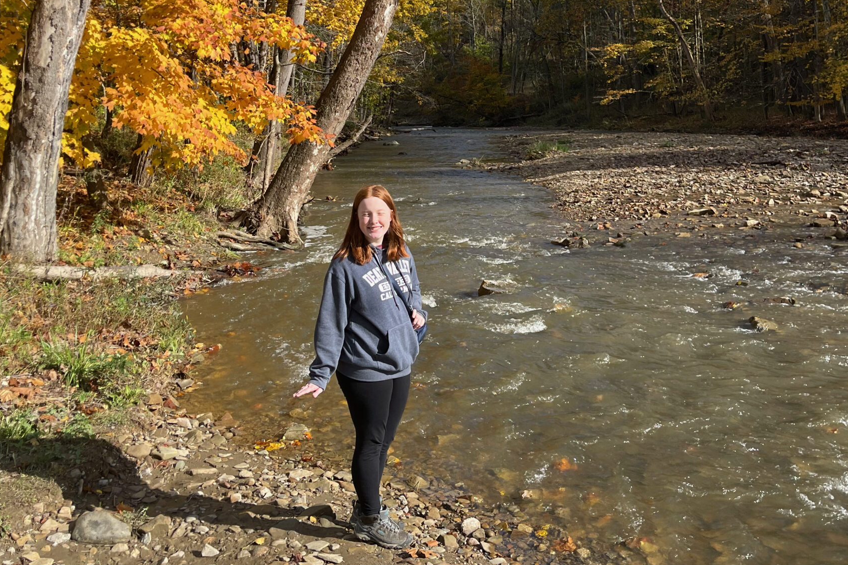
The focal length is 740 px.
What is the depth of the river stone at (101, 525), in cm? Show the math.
Edge pixels: (72, 530), (131, 529)
Actual span: about 32.6 cm
Span in the image = sqrt((131 - 72)^2 + (530 - 529)^2) = 59 px
Depth = focal length * actual span / span in the image = 740 * 32.6 / 59 = 408.9 cm
